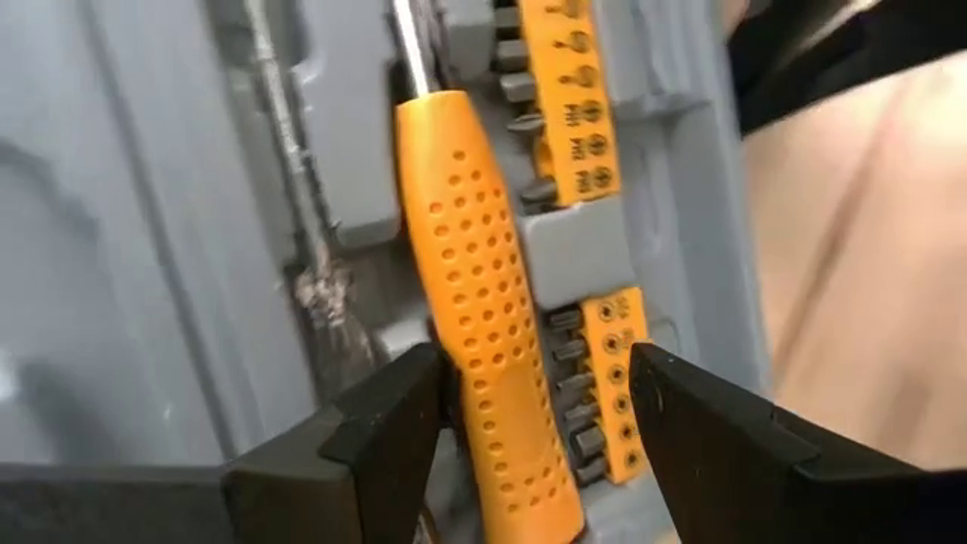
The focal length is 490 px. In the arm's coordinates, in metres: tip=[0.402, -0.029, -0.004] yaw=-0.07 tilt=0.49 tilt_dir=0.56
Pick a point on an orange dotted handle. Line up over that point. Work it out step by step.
Orange dotted handle: pixel (484, 304)
Where the gripper would land: (532, 362)
Offset right in the picture ≈ -0.016 m
Offset up in the picture ≈ 0.015 m
Picture right, in the arm's axes = (cos(yaw), sin(yaw)) = (cos(-0.07), sin(-0.07)) = (0.998, -0.070)
Picture up, in the arm's axes = (-sin(yaw), cos(yaw)) = (0.070, 0.998)
Move = offset right × picture right + offset up × picture up = -0.016 × (0.998, -0.070) + 0.015 × (0.070, 0.998) = (-0.015, 0.016) m
New position = tip + move = (0.402, -0.029) + (-0.015, 0.016) = (0.387, -0.013) m
Distance to move = √((-0.015)² + 0.016²) = 0.022 m
Lined up to begin with (within 0.02 m)? 0.022 ≥ 0.02, so no
